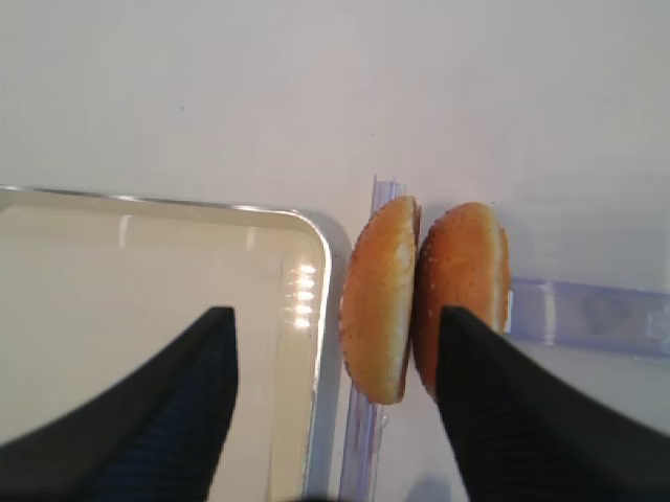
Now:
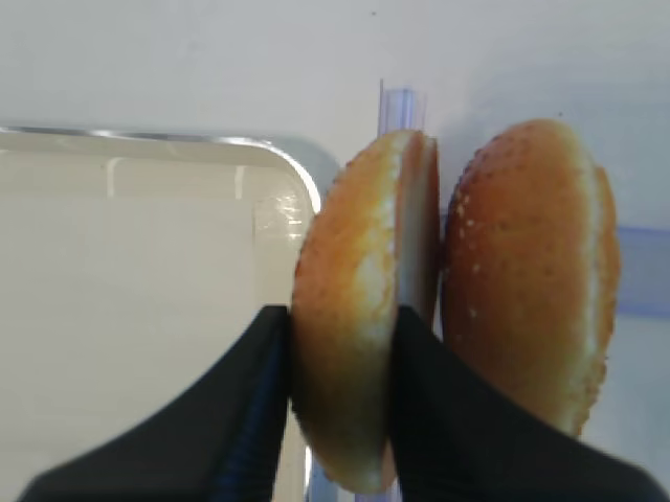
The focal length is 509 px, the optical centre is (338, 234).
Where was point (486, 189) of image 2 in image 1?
[439, 240]
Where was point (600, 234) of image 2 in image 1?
[500, 263]
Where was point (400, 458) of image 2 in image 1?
on the gripper
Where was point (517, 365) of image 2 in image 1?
hidden
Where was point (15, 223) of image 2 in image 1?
[97, 265]
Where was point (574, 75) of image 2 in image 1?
[504, 178]
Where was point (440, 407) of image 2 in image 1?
on the gripper
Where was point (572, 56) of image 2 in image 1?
[503, 166]
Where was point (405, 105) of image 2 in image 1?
[393, 192]
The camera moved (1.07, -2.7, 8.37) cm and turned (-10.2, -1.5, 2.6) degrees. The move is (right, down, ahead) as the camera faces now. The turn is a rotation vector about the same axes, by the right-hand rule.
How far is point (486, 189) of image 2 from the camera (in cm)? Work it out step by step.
Same point in image 1: (439, 240)
Lens distortion: small
Without the rotation = (439, 240) rotated by (10.2, 1.5, -2.6) degrees = (453, 143)
Shift in y = 143 - 189 = -46 px
Pixels from centre = 143 - 234 = -91 px
Depth = (focal length * move down - pixels from centre * move ahead) / shift = (509 * (-2.7) - (-91) * 8.37) / (-46) = (-1374.3 - (-761.67)) / (-46) = -612.63 / (-46) = 13.3 cm
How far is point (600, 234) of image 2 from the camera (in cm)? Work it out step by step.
Same point in image 1: (500, 263)
Lens distortion: small
Without the rotation = (500, 263) rotated by (10.2, 1.5, -2.6) degrees = (515, 164)
Shift in x = 515 - 600 = -85 px
Pixels from centre = 515 - 338 = 177 px
Depth = (focal length * move right - pixels from centre * move ahead) / shift = (509 * 1.07 - 177 * 8.37) / (-85) = (544.63 - 1481.49) / (-85) = -936.86 / (-85) = 11.0 cm
